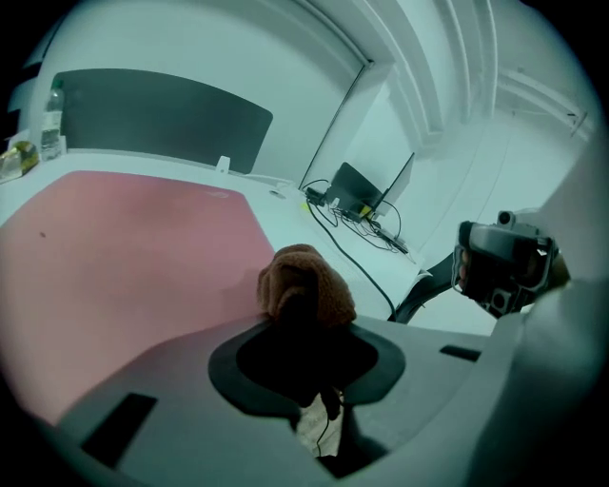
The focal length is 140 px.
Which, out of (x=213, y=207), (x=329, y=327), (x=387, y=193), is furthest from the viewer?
(x=387, y=193)

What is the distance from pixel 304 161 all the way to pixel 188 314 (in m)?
0.956

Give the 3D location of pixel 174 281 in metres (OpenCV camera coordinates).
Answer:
(-0.118, 0.035, 0.102)

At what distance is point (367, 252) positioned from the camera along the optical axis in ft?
1.424

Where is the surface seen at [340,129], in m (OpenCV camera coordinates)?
(0.214, -0.682, 0.724)

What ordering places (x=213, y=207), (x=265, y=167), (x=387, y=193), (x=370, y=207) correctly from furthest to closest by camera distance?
(x=370, y=207), (x=265, y=167), (x=387, y=193), (x=213, y=207)

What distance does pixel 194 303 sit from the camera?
0.098 metres

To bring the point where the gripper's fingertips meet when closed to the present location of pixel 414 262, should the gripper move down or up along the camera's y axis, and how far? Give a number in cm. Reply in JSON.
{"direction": "down", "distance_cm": 5.9}

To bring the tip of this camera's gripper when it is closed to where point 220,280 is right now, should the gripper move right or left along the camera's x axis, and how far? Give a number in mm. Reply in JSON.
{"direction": "left", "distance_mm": 93}

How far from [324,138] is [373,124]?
0.319 m

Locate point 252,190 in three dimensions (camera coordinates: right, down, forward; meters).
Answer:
(-0.159, -0.158, 0.410)

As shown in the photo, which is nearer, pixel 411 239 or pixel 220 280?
pixel 220 280

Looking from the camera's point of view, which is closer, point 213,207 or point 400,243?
point 213,207

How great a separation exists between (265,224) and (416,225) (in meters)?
1.593

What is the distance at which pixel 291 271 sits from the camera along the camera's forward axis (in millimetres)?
93

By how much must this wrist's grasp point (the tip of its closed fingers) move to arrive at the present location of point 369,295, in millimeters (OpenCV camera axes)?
(107, 41, 124)

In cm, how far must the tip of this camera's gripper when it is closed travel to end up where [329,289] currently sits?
4.1

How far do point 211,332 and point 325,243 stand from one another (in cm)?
28.3

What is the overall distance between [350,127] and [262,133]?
0.567 m

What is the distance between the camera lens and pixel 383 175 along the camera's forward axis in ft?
3.419

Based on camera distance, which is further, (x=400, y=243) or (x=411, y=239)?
(x=411, y=239)

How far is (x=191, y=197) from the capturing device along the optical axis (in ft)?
0.727

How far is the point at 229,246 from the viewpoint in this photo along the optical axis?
0.175m

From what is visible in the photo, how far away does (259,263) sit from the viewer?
17.6 cm

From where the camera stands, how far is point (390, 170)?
1048 mm

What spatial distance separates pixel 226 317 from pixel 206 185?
325 mm

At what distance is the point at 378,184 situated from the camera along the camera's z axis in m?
1.070
